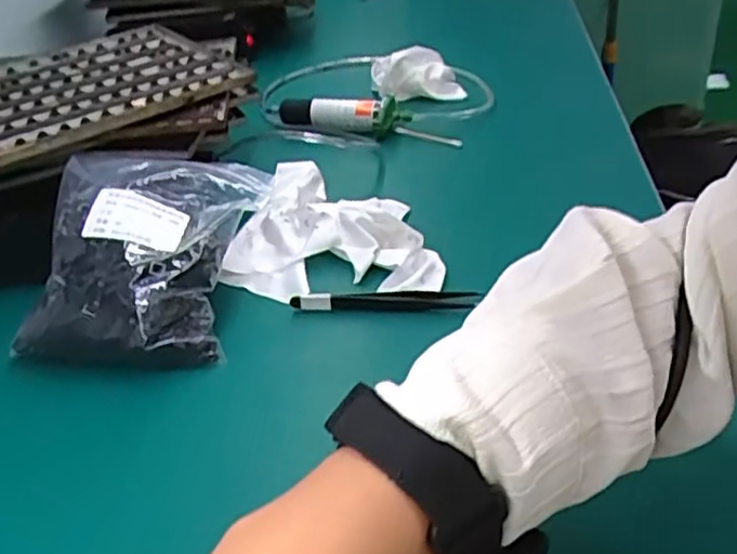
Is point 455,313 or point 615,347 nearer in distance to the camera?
point 615,347

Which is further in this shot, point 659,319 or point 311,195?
point 311,195

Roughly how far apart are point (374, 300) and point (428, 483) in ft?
0.811

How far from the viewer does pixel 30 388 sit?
0.466 meters

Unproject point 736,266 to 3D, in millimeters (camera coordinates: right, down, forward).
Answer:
(125, -4, 247)

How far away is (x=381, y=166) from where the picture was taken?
2.080 feet

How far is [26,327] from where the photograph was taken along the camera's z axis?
450 millimetres

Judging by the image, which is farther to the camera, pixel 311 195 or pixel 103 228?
pixel 311 195

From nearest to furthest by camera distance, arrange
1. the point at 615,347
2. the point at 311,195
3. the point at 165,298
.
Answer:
the point at 615,347
the point at 165,298
the point at 311,195

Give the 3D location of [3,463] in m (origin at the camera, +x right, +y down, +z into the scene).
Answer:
(-0.227, 0.116, 0.456)

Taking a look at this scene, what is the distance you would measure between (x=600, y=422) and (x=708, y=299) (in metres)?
0.057

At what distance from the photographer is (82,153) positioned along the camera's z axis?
500 millimetres

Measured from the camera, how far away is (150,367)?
0.436 metres

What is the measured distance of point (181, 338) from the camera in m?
0.433

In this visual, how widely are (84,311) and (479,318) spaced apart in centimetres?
26.6

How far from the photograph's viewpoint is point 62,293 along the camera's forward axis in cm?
43.8

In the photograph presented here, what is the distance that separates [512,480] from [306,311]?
264 mm

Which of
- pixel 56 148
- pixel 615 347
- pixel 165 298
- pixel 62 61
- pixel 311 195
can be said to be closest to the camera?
pixel 615 347

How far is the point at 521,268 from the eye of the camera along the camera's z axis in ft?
0.917

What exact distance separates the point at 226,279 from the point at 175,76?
7.21 inches

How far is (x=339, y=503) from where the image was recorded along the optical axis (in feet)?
0.718

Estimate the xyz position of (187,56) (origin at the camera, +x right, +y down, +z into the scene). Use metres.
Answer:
(-0.152, -0.185, 0.605)

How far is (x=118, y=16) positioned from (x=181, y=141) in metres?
0.421
